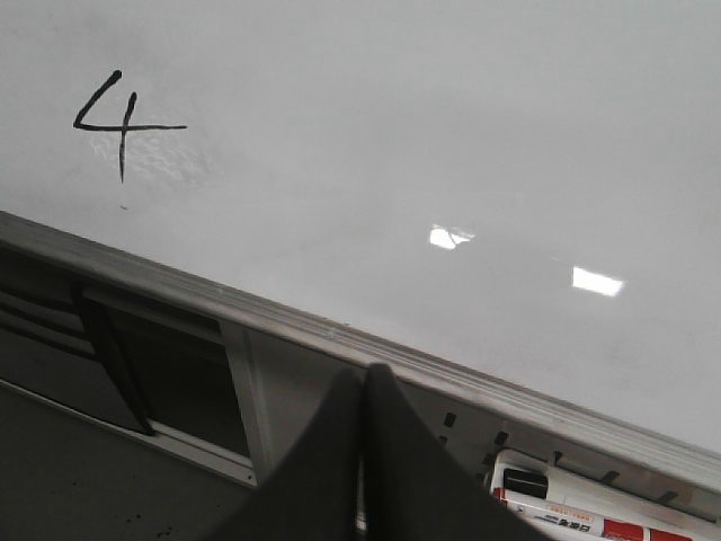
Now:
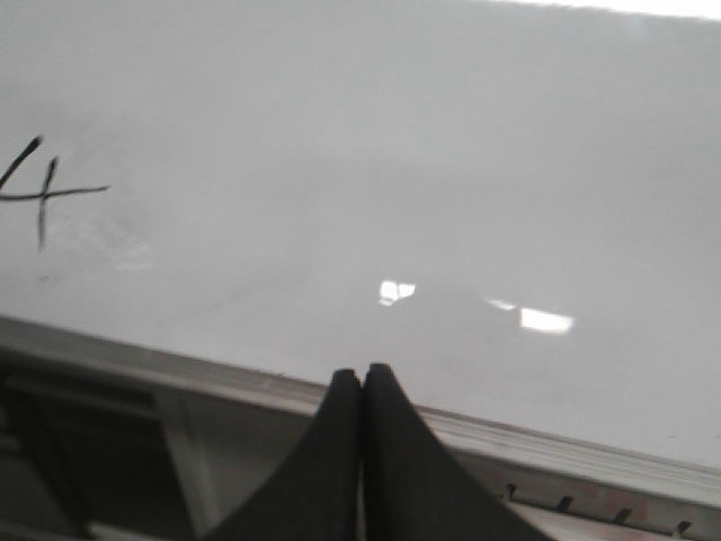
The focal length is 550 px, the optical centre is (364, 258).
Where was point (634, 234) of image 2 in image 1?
out of view
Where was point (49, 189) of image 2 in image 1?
[128, 123]
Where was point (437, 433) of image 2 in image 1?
[498, 402]
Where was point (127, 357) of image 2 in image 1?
[200, 293]
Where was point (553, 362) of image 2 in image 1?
[627, 347]
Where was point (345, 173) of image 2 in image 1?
[428, 129]
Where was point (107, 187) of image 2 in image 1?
[185, 126]
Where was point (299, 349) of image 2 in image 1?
[364, 304]
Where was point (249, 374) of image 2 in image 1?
[314, 322]
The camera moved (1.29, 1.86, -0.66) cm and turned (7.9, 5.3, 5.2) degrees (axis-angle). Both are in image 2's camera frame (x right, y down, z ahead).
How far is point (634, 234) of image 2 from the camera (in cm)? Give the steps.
In image 1: out of view, so can't triangulate
Depth by eye ≈ 28.4 cm
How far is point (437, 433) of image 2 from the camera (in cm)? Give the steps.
In image 1: (498, 402)
Lens distortion: small
Corrected for the turn = (498, 402) rotated by (-7.9, -5.3, -5.2) degrees = (466, 472)
Disparity in y = 472 − 433 = 39 px
Pixels from centre = 472 − 258 = 214 px
Depth = (focal length × move down − pixels from centre × move ahead) / disparity = (550 × 1.86 − 214 × (-0.66)) / 39 = (1023 − (-141.24)) / 39 = 1164.24 / 39 = 29.9 cm
